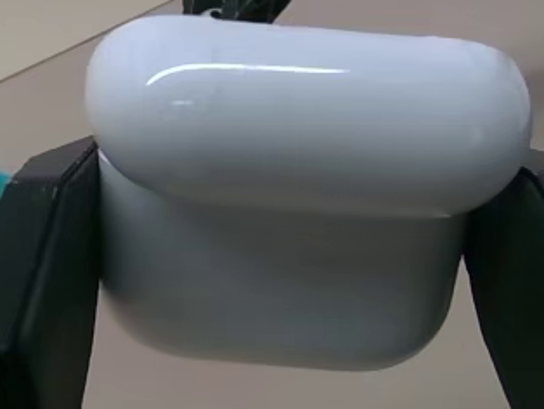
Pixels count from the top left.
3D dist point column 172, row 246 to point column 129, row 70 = 2.4 cm
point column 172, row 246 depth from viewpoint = 8.4 cm
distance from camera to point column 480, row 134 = 7.0 cm
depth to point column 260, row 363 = 9.5 cm
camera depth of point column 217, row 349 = 9.2 cm
